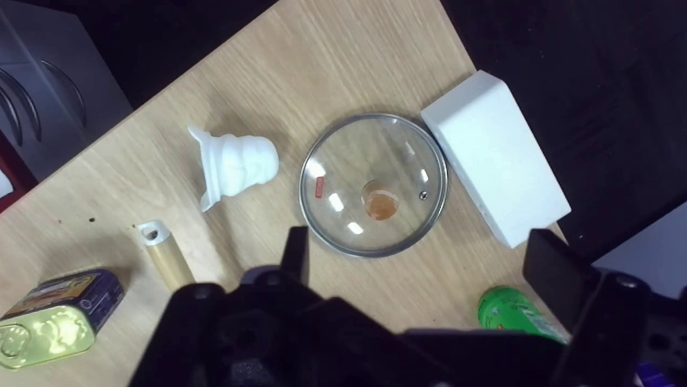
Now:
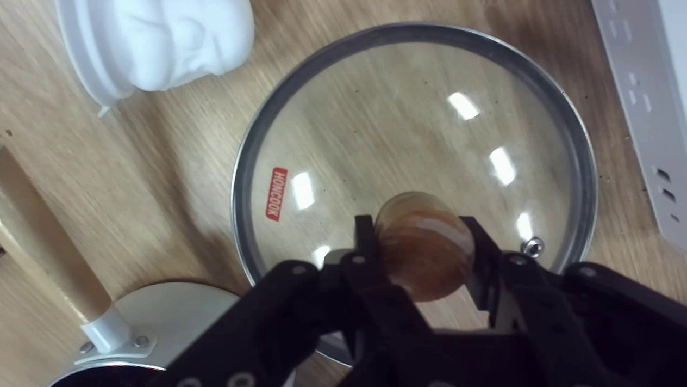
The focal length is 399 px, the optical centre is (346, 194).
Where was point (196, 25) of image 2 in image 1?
[257, 165]
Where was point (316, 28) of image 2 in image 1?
[305, 153]
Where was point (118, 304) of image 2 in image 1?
hidden
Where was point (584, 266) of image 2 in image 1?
on the gripper
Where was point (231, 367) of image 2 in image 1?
on the gripper
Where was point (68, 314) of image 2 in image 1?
hidden
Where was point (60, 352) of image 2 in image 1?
hidden
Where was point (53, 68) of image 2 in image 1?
[164, 188]
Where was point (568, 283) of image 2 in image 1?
on the gripper
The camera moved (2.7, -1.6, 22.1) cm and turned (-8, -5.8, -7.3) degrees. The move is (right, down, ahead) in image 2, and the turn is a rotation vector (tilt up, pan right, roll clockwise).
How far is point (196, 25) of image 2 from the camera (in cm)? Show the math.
Match in image 1: (257, 165)
Lens distortion: small
Corrected for the turn = (257, 165) rotated by (8, 5.8, 7.3) degrees = (305, 100)
Shift in x = 305 - 196 = 109 px
Pixels from centre = 305 - 346 = -41 px
Depth = (focal length · move right - pixels from centre · move ahead) / shift = (399 · 2.7 - (-41) · 22.1) / 109 = (1077.3 - (-906.1)) / 109 = 1983.4 / 109 = 18.2 cm
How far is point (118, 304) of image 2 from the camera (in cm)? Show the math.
Match in image 1: hidden, so can't triangulate
Depth ≈ 30.2 cm
